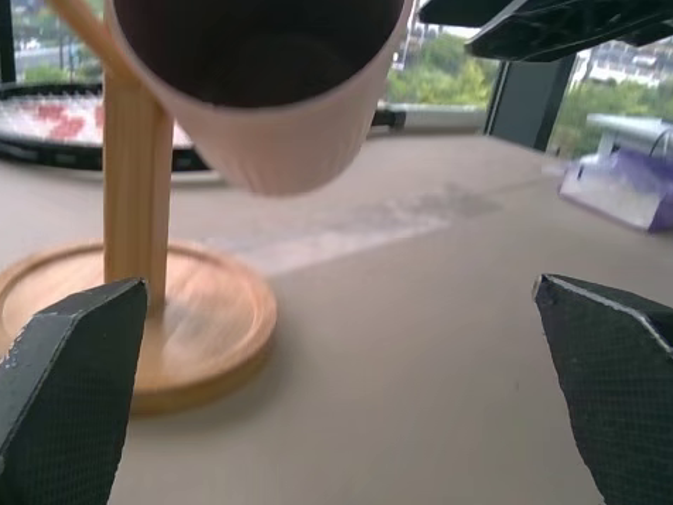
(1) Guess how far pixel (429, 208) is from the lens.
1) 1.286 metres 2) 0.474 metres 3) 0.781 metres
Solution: 2
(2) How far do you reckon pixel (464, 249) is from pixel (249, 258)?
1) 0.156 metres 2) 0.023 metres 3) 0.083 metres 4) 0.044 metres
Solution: 1
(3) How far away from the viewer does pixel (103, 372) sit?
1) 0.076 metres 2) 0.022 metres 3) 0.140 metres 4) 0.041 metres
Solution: 1
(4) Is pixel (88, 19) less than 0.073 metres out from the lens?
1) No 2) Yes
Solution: 1
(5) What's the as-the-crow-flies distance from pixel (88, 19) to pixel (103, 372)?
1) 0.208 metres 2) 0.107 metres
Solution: 2
